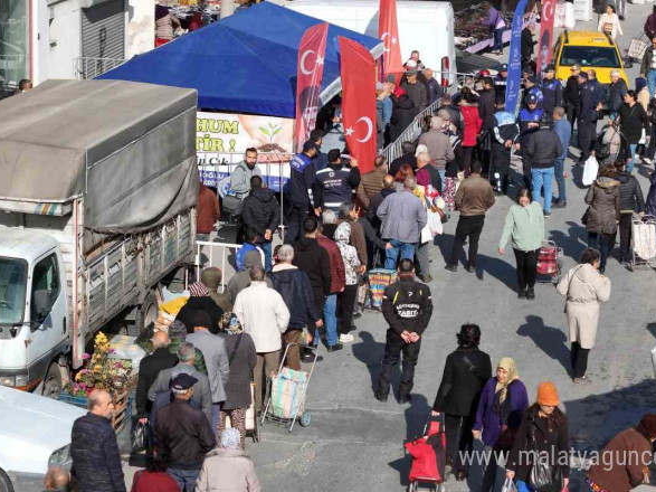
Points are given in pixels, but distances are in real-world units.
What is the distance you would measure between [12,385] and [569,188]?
13.8 m

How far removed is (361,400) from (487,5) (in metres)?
31.8

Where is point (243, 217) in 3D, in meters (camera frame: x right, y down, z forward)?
(-1.15, -0.39, 18.22)

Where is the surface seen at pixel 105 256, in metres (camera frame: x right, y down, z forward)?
(-2.45, 0.12, 14.72)

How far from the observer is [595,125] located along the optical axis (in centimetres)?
2573

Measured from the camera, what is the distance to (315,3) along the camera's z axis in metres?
30.4

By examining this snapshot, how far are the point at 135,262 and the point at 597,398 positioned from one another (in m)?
5.58

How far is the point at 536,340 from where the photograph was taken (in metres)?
17.4

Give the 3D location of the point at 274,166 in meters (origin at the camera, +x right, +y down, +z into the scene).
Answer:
(-0.88, -1.31, 22.05)

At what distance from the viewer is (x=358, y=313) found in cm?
1799

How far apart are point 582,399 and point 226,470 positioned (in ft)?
21.1

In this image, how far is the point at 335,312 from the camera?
55.5ft

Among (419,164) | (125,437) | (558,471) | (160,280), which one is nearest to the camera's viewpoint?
(558,471)

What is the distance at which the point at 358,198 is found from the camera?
64.2 feet

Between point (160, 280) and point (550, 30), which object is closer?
point (160, 280)

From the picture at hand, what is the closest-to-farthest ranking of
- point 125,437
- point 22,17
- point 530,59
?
point 125,437 → point 22,17 → point 530,59

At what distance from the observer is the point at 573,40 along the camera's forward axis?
32.1m

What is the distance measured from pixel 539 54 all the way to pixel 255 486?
20069mm

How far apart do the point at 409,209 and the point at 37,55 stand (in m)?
12.2

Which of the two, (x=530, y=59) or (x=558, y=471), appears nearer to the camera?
(x=558, y=471)

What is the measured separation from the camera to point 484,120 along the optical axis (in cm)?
2390

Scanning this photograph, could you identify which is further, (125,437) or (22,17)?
(22,17)

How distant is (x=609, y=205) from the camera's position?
62.7 feet
